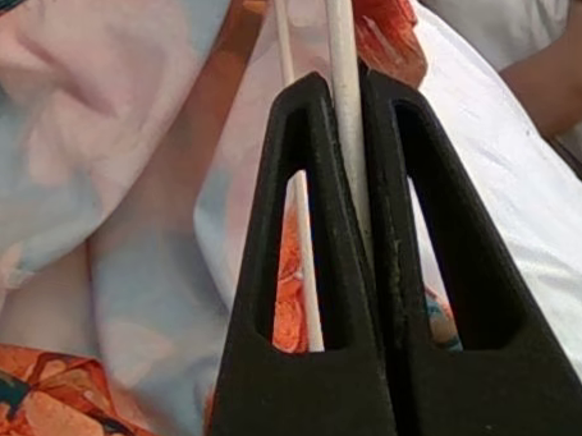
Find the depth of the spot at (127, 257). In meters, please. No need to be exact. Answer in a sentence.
From the lens, the spot at (127, 257) is about 0.31 m away.

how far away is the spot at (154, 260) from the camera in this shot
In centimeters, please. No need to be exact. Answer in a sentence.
The spot at (154, 260) sits 31 cm from the camera.

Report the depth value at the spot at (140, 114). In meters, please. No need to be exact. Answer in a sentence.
The range from the camera to the spot at (140, 114) is 0.30 m.

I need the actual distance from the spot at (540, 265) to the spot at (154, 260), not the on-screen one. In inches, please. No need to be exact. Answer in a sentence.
Measured in 3D, the distance from the spot at (540, 265) to the spot at (154, 260) is 13 in.

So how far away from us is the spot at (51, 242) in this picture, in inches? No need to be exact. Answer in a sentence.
In this image, the depth of the spot at (51, 242) is roughly 12 in.

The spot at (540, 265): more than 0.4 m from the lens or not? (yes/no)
Yes.

